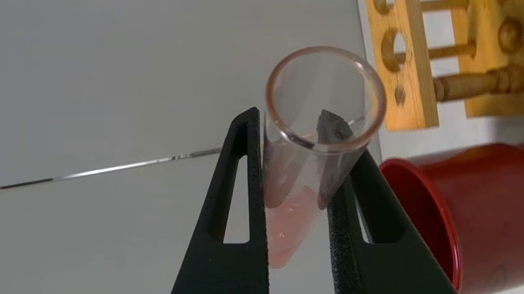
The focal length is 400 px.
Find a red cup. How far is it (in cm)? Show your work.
Location: (500, 200)
Endpoints: (480, 146), (518, 285)
Apparent size = sqrt((518 - 480)**2 + (285 - 146)**2) = 144 px
Physical size ~ 7.1 cm
Distance = focal length * physical size / apparent size = 400 * 7.1 / 144 = 19.7 cm
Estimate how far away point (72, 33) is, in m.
0.363
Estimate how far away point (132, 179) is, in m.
0.380
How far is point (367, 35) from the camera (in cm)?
40.7
